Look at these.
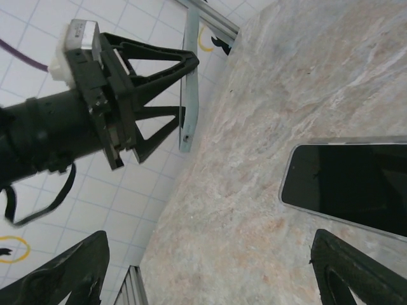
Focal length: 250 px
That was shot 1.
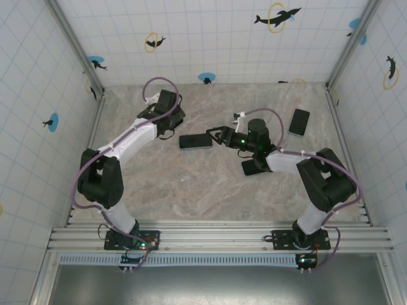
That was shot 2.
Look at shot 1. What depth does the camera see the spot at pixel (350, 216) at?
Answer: roughly 8.2 in
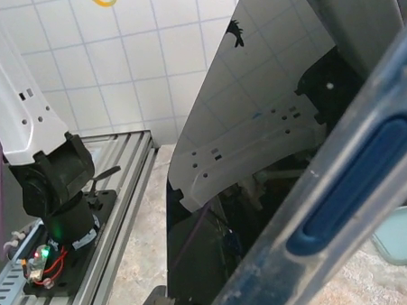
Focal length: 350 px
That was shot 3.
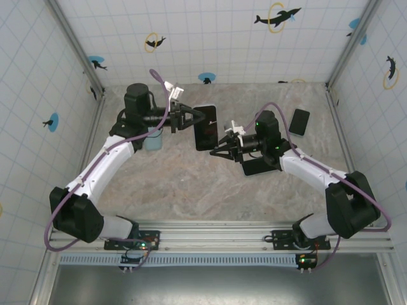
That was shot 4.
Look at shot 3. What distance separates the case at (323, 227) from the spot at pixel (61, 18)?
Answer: roughly 27.6 in
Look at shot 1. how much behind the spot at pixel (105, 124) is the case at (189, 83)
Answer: roughly 1.4 in
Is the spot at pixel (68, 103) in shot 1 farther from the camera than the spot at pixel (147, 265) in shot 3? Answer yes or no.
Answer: no
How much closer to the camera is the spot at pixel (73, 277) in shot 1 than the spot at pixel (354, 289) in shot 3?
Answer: 11.5 in
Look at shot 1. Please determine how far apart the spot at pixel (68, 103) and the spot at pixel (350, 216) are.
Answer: roughly 9.7 in
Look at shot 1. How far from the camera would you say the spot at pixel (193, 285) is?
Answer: roughly 15.5 in
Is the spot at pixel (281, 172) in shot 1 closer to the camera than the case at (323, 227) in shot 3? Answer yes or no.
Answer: no
